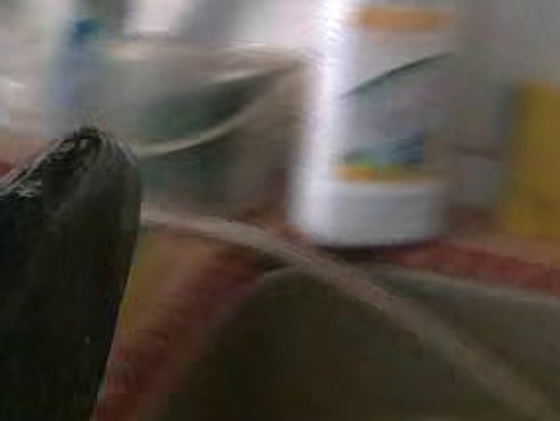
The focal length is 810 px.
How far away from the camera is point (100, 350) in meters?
0.091

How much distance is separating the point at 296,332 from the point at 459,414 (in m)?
0.094

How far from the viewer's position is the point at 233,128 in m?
0.411

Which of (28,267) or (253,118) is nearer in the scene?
(28,267)

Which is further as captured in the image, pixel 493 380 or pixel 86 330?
pixel 493 380

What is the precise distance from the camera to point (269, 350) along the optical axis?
43.0 cm

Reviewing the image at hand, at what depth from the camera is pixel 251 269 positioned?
0.417 m

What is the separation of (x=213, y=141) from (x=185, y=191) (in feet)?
0.098

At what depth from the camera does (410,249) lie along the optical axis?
0.436m

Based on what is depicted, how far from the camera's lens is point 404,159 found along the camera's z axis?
0.408 meters

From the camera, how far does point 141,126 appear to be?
0.414m

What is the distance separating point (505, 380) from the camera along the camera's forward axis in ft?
1.369

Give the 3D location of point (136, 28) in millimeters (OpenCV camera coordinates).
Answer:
(-90, -115, 502)

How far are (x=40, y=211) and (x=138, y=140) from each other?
1.131 feet

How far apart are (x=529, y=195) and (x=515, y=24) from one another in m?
0.099

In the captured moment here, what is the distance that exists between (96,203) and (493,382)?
1.187ft

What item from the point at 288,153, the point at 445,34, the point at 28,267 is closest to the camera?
the point at 28,267

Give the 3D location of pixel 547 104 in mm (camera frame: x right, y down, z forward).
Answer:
(148, -58, 429)

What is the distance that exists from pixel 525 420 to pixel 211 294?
0.569ft

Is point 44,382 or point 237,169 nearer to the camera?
point 44,382

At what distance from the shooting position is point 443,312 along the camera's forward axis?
426mm

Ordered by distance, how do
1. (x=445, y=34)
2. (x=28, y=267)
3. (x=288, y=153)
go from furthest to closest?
(x=288, y=153) > (x=445, y=34) > (x=28, y=267)

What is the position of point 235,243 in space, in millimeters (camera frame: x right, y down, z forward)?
(-22, 16, 420)
